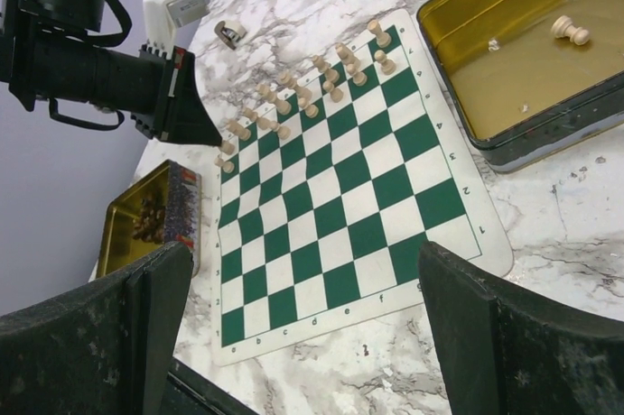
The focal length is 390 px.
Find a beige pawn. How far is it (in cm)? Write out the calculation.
Location: (563, 29)
Edge pixels: (554, 22), (585, 43)
Apparent span = √((585 − 554)² + (43 − 22)²) = 37 px
True span ≈ 2.9 cm
Distance = focal length × true span / apparent span = 390 × 2.9 / 37 = 30.6 cm
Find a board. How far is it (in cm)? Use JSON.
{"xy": [339, 194], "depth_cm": 41.2}
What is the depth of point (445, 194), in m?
0.339
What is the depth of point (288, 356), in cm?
37.9
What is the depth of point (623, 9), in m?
0.301
